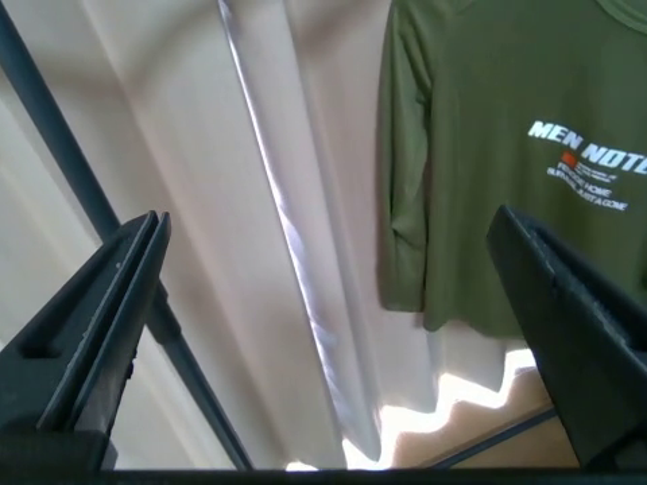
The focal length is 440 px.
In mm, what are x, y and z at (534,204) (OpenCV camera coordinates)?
(250, -47, 534)

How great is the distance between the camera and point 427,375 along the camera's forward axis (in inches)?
36.57

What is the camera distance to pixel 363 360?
0.834 m

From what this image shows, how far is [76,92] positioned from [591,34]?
49.4 centimetres

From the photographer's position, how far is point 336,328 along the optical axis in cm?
71.4

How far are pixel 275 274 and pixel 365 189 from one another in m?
0.179

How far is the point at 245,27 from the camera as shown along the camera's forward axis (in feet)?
1.337

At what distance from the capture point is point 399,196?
59.6 cm

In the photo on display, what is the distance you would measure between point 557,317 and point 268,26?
38.9 cm

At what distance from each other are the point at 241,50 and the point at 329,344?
491mm

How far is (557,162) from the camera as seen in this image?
1.619ft

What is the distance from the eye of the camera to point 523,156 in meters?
0.501

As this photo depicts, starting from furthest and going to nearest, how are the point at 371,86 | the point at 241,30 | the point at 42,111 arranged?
the point at 371,86
the point at 241,30
the point at 42,111

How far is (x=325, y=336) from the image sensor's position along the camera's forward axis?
0.729m

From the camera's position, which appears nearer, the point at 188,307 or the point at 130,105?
the point at 130,105

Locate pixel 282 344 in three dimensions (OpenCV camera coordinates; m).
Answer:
(-0.073, 0.172, 0.738)

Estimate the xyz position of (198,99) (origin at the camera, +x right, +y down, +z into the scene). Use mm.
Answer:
(-135, -155, 456)

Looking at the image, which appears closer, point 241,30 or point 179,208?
point 241,30

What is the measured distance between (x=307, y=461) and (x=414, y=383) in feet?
1.075

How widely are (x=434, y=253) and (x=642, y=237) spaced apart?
0.238 metres

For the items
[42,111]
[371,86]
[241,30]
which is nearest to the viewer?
[42,111]

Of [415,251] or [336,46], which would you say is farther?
[415,251]

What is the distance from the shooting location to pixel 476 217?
0.574 meters
